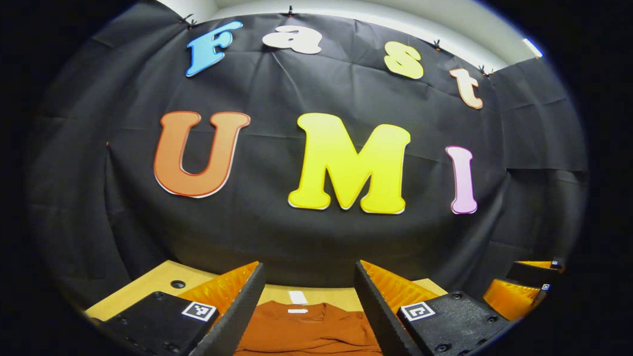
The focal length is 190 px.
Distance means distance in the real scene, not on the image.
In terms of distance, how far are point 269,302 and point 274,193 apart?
0.381 meters

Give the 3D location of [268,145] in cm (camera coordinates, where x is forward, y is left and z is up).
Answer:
(52.0, 13.7, 10.7)

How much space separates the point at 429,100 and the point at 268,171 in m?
0.659

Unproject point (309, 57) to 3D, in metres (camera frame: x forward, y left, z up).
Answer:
(0.556, 0.025, 0.497)

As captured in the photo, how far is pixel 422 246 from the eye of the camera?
21.34 inches

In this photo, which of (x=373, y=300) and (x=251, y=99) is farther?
(x=251, y=99)

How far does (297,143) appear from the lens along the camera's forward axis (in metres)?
0.525

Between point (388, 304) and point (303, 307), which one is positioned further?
point (303, 307)

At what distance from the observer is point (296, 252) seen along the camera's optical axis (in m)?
0.506

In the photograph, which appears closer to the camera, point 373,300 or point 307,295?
point 373,300

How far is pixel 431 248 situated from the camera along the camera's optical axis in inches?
21.65

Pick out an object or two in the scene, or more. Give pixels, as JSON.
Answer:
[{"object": "wooden table", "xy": [155, 280]}, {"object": "rust-orange garment", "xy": [309, 343]}]

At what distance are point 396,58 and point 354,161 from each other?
57.2 centimetres

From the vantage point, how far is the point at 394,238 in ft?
1.726

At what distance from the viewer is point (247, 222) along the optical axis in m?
0.496

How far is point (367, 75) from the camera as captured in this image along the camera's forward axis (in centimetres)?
57.0

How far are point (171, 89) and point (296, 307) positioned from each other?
96.0 centimetres

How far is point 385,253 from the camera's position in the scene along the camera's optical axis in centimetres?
53.2
